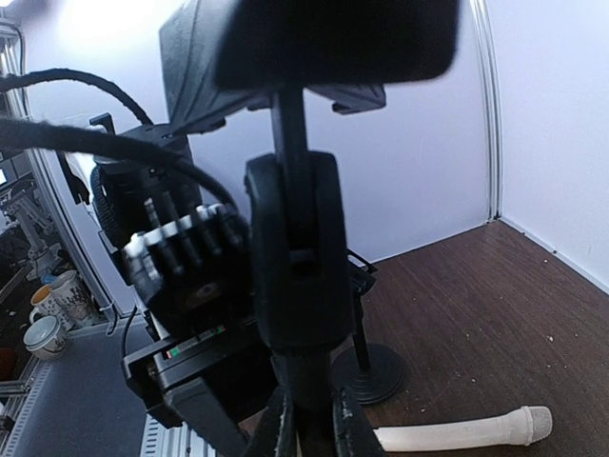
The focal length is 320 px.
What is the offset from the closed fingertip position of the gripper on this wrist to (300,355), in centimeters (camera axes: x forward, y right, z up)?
(-2.4, -0.4, 2.6)

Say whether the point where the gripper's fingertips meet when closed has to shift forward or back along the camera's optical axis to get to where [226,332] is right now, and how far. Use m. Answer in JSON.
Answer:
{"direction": "forward", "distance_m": 0.047}

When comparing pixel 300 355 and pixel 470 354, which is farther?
pixel 470 354

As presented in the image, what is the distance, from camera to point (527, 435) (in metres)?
0.249

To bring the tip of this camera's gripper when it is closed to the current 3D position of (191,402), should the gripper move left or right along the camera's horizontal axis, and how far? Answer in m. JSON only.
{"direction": "left", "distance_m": 0.050}

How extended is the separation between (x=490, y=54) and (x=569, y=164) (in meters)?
0.306

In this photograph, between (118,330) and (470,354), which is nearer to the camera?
(470,354)

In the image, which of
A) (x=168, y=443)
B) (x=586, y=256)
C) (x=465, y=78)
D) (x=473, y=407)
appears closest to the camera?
(x=473, y=407)

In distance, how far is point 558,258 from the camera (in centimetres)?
52.8

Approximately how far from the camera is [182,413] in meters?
0.110

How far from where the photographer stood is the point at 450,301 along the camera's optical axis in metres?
0.527

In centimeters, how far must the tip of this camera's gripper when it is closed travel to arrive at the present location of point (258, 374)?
6.6

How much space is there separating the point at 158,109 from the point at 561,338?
802mm

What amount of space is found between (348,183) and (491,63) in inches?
17.64

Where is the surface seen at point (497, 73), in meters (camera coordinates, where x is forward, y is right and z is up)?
(0.604, 0.436, 0.354)

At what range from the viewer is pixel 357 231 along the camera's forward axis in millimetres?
718

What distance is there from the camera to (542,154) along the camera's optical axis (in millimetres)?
551

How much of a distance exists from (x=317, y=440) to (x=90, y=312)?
85.3 cm

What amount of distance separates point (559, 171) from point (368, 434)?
689 millimetres

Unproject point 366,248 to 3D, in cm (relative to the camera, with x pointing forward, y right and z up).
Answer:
(74.0, 13.3, -5.0)

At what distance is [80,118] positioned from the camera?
508 mm

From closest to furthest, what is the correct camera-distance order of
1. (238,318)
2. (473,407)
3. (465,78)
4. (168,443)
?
(238,318) → (473,407) → (168,443) → (465,78)

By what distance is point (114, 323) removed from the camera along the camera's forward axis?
66.6 cm

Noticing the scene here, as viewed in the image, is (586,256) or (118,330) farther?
(118,330)

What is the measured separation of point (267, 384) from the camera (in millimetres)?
158

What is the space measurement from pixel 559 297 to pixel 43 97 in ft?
3.489

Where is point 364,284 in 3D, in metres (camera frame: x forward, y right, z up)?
(0.339, 0.060, -0.062)
